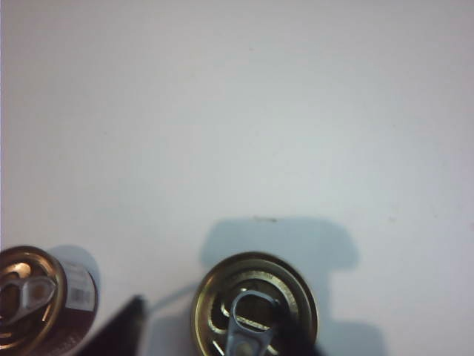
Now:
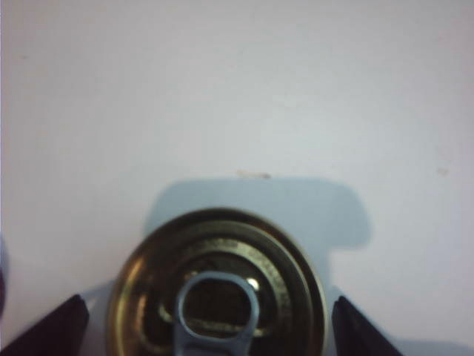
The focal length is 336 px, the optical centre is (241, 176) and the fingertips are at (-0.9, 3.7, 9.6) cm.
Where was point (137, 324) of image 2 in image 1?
[207, 313]
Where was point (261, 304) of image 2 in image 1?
[282, 314]
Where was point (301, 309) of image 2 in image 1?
[305, 319]
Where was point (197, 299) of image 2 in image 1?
[243, 305]
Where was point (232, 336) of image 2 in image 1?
[262, 331]
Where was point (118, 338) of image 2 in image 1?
[197, 321]
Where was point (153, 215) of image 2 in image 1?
[207, 245]
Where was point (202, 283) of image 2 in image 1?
[248, 296]
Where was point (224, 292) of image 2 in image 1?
[260, 304]
